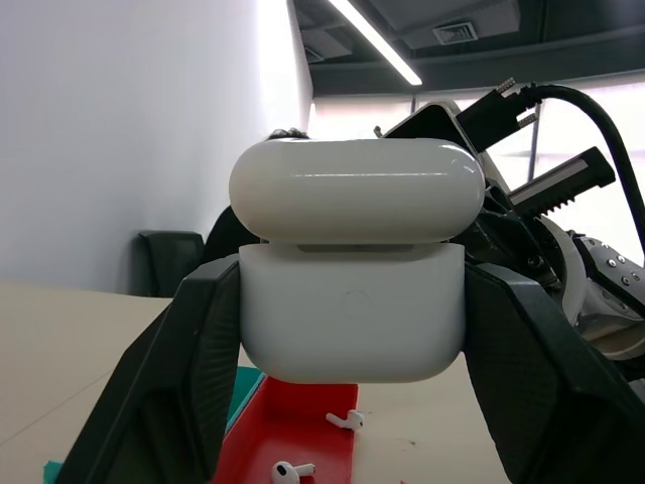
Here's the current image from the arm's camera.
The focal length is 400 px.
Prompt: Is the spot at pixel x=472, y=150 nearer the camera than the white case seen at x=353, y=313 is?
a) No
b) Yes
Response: a

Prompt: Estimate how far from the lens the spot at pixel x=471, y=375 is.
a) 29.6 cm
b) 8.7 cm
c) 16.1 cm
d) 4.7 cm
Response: b

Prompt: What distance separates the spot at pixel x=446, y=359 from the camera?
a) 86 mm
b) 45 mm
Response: a

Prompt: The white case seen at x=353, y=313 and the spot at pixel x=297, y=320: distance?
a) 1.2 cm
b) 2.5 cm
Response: a

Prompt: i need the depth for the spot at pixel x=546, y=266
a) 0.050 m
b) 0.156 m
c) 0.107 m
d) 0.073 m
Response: b

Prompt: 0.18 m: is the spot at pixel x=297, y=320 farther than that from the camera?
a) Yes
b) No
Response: b

